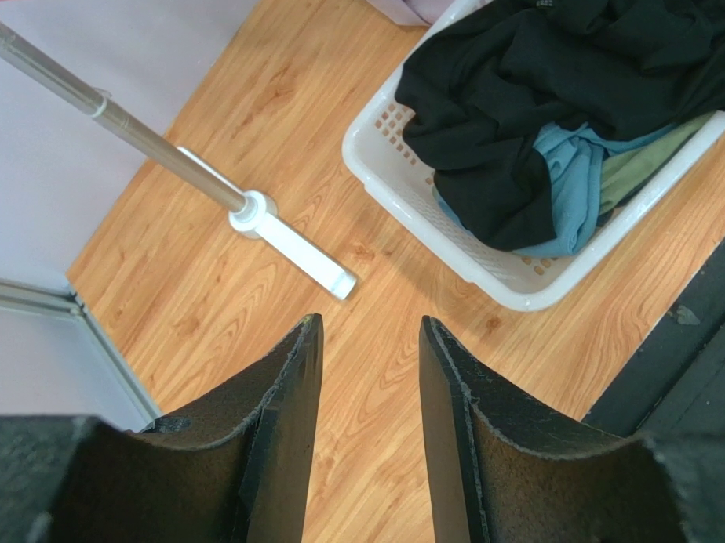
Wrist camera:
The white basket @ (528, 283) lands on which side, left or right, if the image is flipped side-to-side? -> left
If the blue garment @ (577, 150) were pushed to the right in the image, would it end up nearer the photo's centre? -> no
